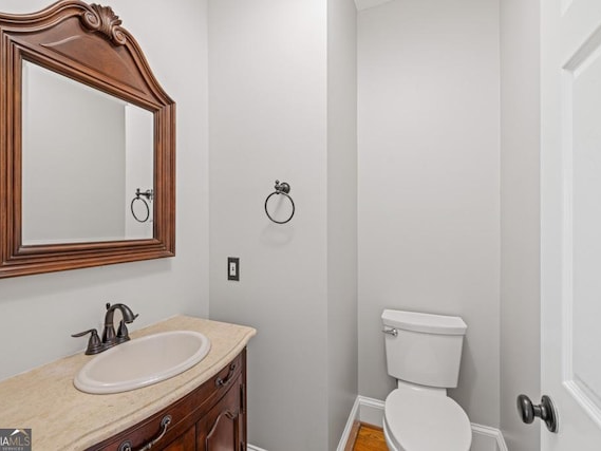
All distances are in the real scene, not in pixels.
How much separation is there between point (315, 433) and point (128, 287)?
110 cm

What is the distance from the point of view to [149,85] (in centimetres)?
130

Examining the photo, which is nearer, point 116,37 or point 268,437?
point 116,37

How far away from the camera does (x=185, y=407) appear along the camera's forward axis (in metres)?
0.86

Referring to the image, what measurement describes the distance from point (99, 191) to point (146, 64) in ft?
1.93

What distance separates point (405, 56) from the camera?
1.84 meters

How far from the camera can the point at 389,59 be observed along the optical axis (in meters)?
1.88

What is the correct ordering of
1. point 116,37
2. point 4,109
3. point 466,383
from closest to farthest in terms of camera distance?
point 4,109
point 116,37
point 466,383

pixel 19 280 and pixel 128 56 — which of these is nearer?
pixel 19 280

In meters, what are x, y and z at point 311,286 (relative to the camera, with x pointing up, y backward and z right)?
(-0.30, -1.41, 0.05)

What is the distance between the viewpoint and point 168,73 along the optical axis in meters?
1.42

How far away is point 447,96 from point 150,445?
2096mm

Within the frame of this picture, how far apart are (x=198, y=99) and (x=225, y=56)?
29 cm

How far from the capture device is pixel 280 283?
148 cm

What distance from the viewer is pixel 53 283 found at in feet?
3.26

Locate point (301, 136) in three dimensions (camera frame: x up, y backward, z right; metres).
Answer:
(0.43, -1.42, 0.01)

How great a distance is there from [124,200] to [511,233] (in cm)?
181

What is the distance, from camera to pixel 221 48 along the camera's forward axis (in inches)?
63.6

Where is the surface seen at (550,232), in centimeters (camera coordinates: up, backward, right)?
(-2, -67, 57)

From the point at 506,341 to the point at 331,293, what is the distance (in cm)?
98

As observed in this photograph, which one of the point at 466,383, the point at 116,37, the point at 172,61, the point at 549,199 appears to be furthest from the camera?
the point at 466,383

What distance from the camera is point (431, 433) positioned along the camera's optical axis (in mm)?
1256

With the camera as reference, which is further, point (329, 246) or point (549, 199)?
point (329, 246)
